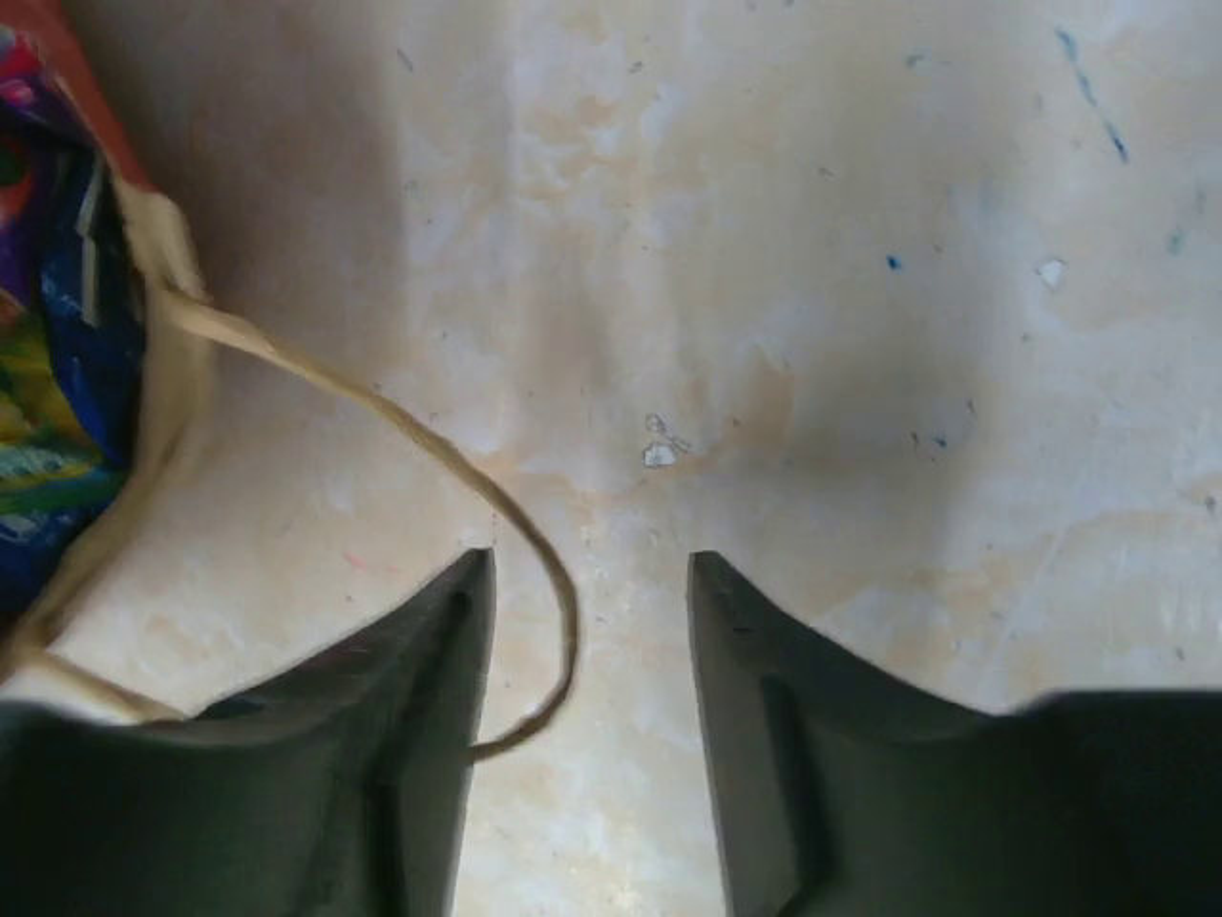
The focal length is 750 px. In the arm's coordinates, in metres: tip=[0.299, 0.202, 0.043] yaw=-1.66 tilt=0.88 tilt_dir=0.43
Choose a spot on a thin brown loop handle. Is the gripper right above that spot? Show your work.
Thin brown loop handle: pixel (319, 377)
Spot straight below the gripper: (659, 536)
Error right in the image ≈ -0.115 m
Error up in the image ≈ 0.035 m
Image right, in the arm's axes = (cos(yaw), sin(yaw)) = (cos(-1.66), sin(-1.66)) = (-0.089, -0.996)
Image up, in the arm's axes = (-sin(yaw), cos(yaw)) = (0.996, -0.089)
Move = error right × image right + error up × image up = -0.115 × (-0.089, -0.996) + 0.035 × (0.996, -0.089) = (0.045, 0.111) m
Goal = tip + move = (0.299, 0.202) + (0.045, 0.111) = (0.344, 0.313) m
Length of the move = √(0.045² + 0.111²) = 0.120 m
Lined up (within 0.02 m)? 0.120 ≥ 0.02, so no
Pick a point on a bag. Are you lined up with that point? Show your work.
Bag: pixel (167, 358)
Spot straight below the gripper: (659, 536)
Error right in the image ≈ -0.148 m
Error up in the image ≈ 0.041 m
Image right, in the arm's axes = (cos(yaw), sin(yaw)) = (cos(-1.66), sin(-1.66)) = (-0.089, -0.996)
Image up, in the arm's axes = (-sin(yaw), cos(yaw)) = (0.996, -0.089)
Move = error right × image right + error up × image up = -0.148 × (-0.089, -0.996) + 0.041 × (0.996, -0.089) = (0.054, 0.144) m
Goal = tip + move = (0.299, 0.202) + (0.054, 0.144) = (0.353, 0.346) m
Length of the move = √(0.054² + 0.144²) = 0.154 m
Lined up (within 0.02 m)? 0.154 ≥ 0.02, so no
